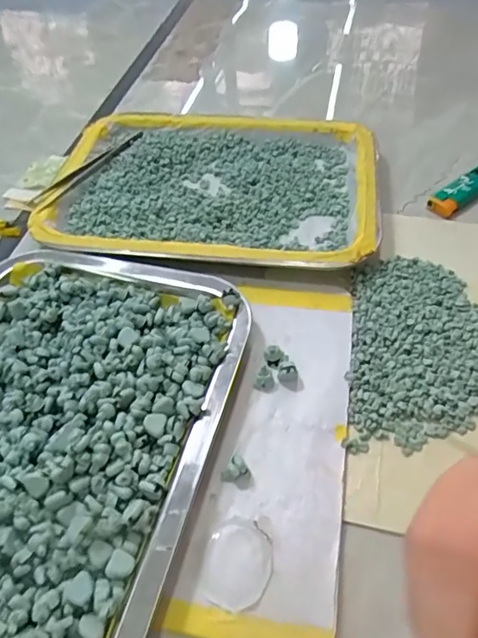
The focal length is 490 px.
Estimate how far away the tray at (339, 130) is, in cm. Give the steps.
Opposite edges: (30, 214), (380, 232)
Physical size ≈ 28.6 cm
Size in pixels = √((380 - 30)² + (232 - 214)²) = 350 px
Depth = focal length × physical size / size in pixels = 490 × 28.6 / 350 = 40.0 cm
